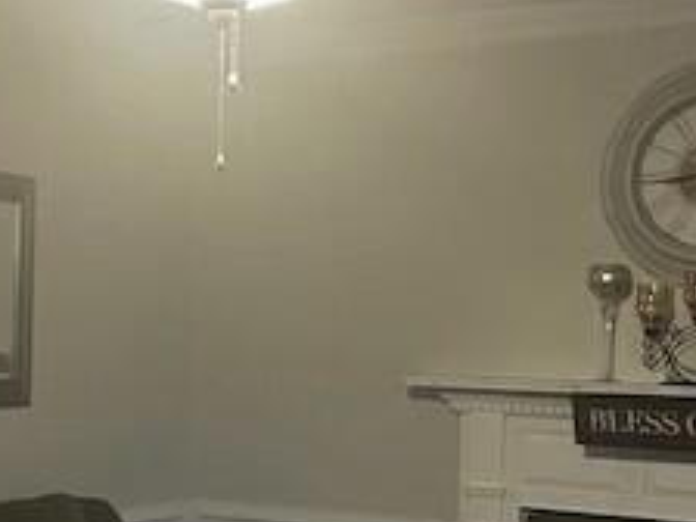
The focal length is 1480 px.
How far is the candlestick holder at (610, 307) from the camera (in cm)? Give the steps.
Opposite edges: (610, 261), (610, 382)
Physical size ≈ 38.0 cm
Size in the image = 382 − 261 = 121 px
Distance = focal length × physical size / size in the image = 1480 × 38.0 / 121 = 464.8 cm
